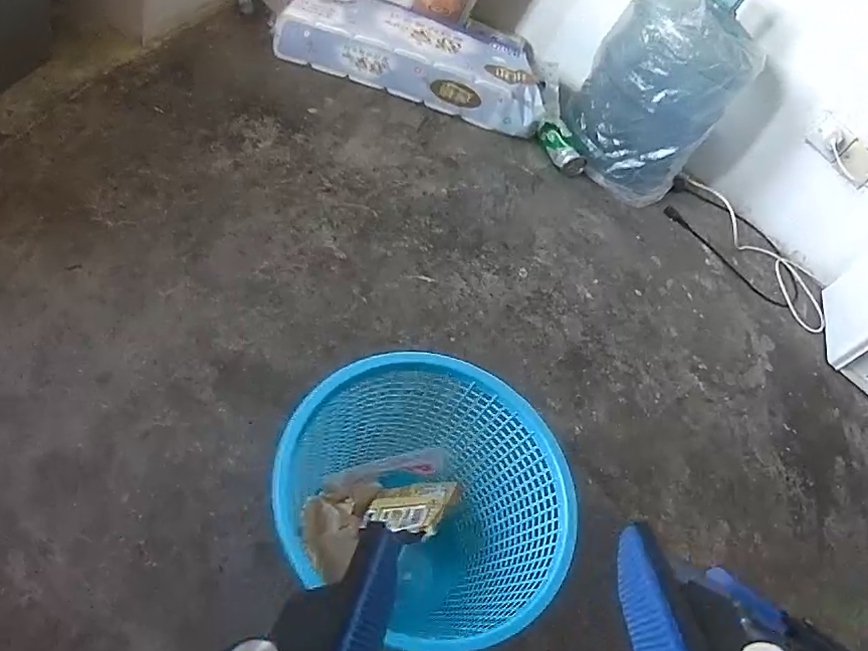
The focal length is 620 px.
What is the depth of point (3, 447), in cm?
51.9
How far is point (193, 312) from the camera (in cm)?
69.3
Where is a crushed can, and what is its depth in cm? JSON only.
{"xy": [566, 150], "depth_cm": 108.5}
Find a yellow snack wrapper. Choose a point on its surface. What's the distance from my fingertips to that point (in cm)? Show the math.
Where the fingertips would meet: at (497, 554), depth ≈ 13.1 cm
Yellow snack wrapper: at (413, 506), depth ≈ 64.8 cm
Forward = object depth − fingertip depth = 64.8 − 13.1 = 51.7 cm
Right of the fingertips ≈ -9.0 cm
Down from the fingertips ≈ 8.6 cm
Total distance = √(forward² + right² + down²) = √(51.7² + (-9.0)² + 8.6²) = 53.2 cm
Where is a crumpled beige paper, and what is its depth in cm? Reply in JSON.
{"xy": [322, 526], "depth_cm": 60.6}
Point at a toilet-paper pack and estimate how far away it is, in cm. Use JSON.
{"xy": [408, 54], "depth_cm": 95.4}
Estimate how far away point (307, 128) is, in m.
0.905
